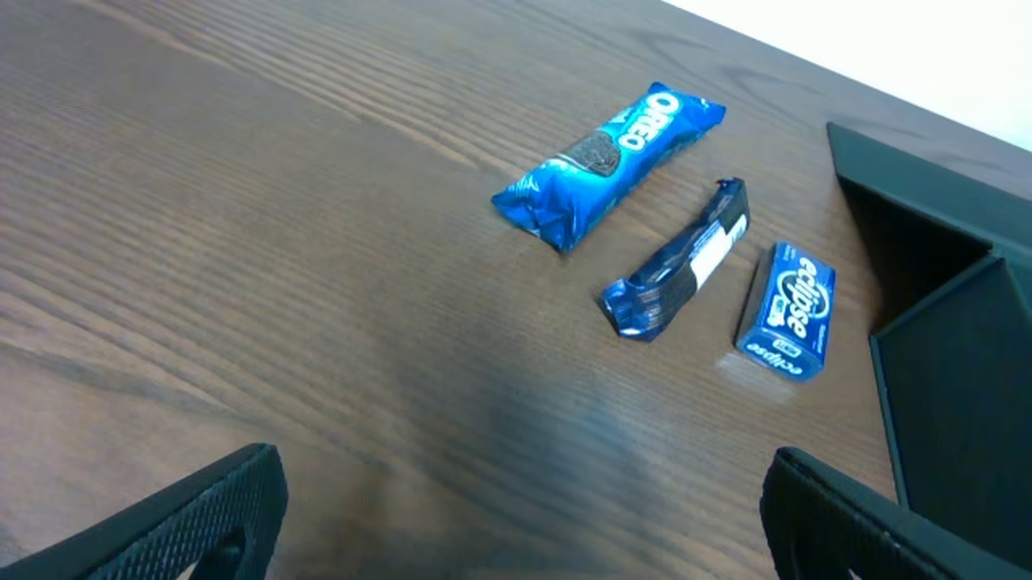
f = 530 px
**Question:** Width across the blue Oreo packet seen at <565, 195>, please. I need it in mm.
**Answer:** 38 millimeters

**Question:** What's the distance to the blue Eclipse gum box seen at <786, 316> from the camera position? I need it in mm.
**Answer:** 268 millimeters

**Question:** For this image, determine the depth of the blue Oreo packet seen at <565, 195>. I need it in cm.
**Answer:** 25.9 centimeters

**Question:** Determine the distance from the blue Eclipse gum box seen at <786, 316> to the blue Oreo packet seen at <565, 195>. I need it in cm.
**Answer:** 12.9 centimeters

